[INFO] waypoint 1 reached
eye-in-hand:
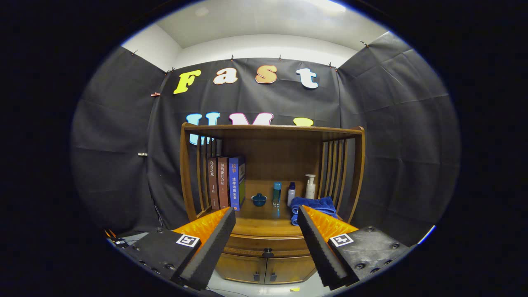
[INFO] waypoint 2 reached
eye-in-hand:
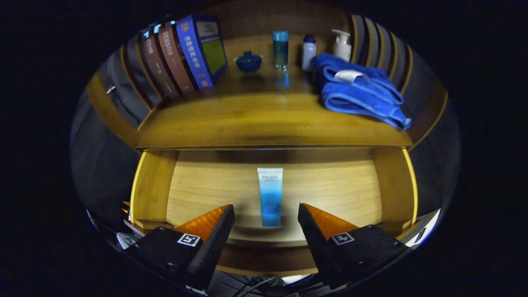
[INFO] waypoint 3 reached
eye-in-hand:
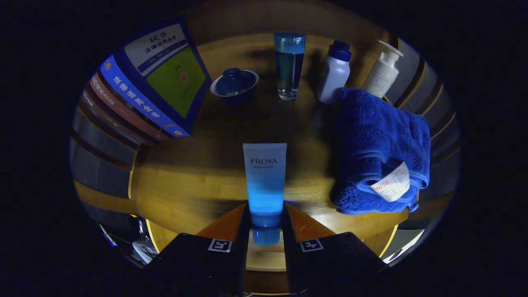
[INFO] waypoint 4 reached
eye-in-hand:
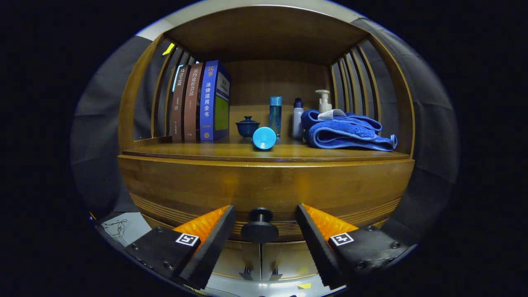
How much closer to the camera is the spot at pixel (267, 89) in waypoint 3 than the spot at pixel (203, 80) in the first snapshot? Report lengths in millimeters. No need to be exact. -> 903
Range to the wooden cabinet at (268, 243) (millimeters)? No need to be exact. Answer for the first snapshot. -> 347
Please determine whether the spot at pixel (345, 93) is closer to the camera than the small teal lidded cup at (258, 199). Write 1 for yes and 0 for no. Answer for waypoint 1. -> 0
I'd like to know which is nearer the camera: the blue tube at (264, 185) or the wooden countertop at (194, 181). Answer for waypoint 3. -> blue tube
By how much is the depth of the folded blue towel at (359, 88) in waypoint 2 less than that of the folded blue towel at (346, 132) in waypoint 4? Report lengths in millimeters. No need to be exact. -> 48
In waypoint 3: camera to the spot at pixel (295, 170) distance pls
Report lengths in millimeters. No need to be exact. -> 160
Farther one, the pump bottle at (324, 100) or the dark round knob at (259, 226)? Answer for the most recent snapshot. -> pump bottle
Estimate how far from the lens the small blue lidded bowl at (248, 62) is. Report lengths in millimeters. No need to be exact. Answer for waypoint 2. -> 266
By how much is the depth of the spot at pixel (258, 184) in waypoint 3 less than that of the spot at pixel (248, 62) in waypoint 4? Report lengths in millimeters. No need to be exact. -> 321
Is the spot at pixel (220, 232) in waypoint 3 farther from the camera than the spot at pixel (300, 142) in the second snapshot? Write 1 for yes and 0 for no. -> 0
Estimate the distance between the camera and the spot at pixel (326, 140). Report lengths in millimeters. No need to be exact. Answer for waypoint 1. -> 615
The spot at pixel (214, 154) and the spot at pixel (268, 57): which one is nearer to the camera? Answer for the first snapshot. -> spot at pixel (214, 154)
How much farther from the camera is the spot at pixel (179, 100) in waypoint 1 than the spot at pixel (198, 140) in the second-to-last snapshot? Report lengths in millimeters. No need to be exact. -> 894
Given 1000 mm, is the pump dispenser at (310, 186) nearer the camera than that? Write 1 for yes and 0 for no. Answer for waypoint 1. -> 1
